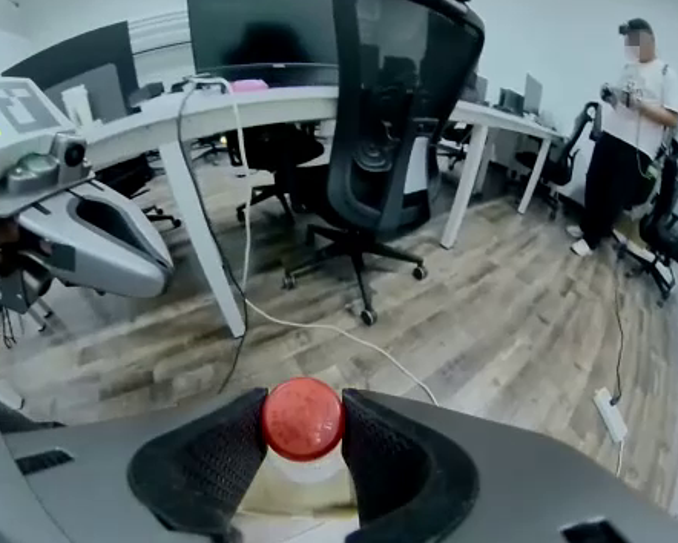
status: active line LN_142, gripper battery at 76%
1. Let me know the depth of the red cap at [304, 416]. Answer in centimetres. Format: JSON
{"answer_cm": 9.1}
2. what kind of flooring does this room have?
wood-look planks
3. distance from camera to the point at [516, 324] (centimetres)? Format: JSON
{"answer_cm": 90.6}
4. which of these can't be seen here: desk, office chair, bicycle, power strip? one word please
bicycle
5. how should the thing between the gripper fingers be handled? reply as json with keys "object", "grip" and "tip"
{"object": "item with a round red top", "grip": "gentle but firm, from both sides", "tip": "keep it steady and don't squeeze too hard"}
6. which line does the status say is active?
the active line is LN_142.
7. Where along the depth axis is the point at [240, 66], counting from the camera (centimetres)? Format: JSON
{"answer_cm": 61.1}
